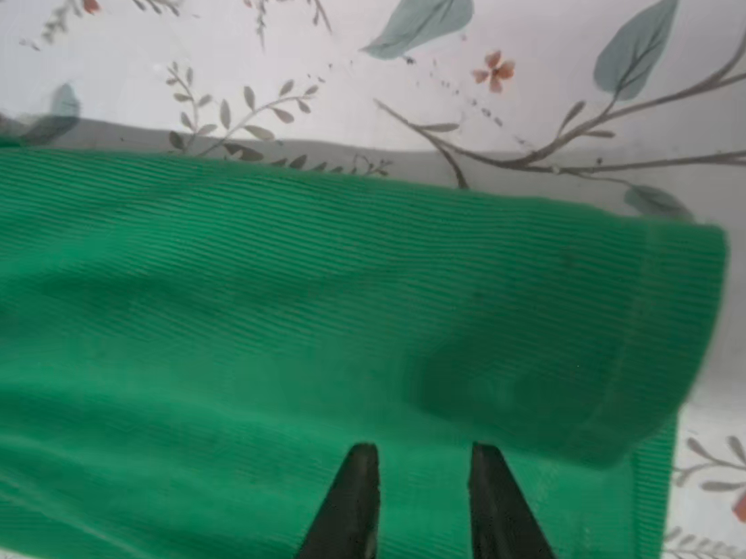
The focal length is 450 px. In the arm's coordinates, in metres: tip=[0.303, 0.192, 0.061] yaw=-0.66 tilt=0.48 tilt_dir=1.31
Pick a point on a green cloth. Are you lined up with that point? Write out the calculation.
Green cloth: pixel (98, 349)
Going straight down, the gripper lands at: (440, 413)
Offset right in the image ≈ -0.100 m
Offset up in the image ≈ 0.013 m
Image right, in the arm's axes = (cos(yaw), sin(yaw)) = (cos(-0.66), sin(-0.66)) = (0.790, -0.613)
Image up, in the arm's axes = (-sin(yaw), cos(yaw)) = (0.613, 0.790)
Move = offset right × image right + offset up × image up = -0.100 × (0.790, -0.613) + 0.013 × (0.613, 0.790) = (-0.071, 0.072) m
New position = tip + move = (0.303, 0.192) + (-0.071, 0.072) = (0.232, 0.264) m
Length of the move = √((-0.071)² + 0.072²) = 0.101 m
Lined up (within 0.02 m)? 0.101 ≥ 0.02, so no
